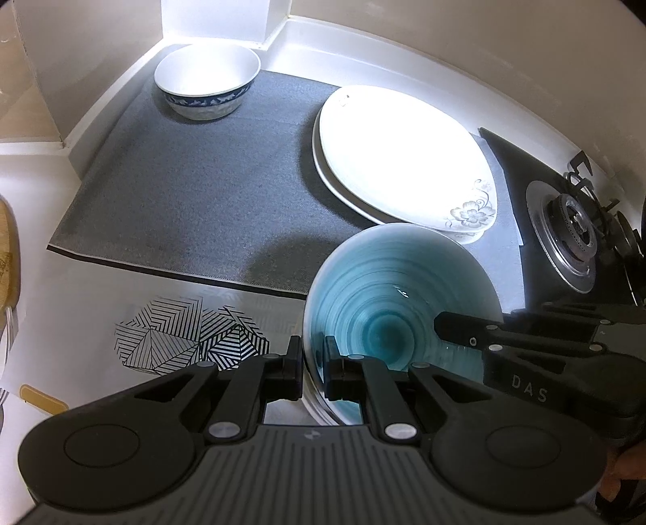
Q1. Work out how far the spot at pixel (273, 476) is from the camera's viewpoint. Measure in centimetres. Just the number.
A1. 4.6

Q2. What's the distance to the grey mat seen at (193, 194) from the camera position, in centimetres? Just the number.
A2. 25.7

Q3. Can you tell me which is farther away, the spot at pixel (525, 189) or the white counter seen at (80, 299)?
A3. spot at pixel (525, 189)

Q4. Find the depth of the spot at pixel (324, 248). Measure in centimetres. Just the number.
A4. 26.3

Q5. How far away does the spot at pixel (391, 169) sit from the point where this was shot, in centimetres? Just the number.
A5. 30.7

Q6. What's the depth to the spot at pixel (369, 315), in centimetres? Just the number.
A6. 18.5

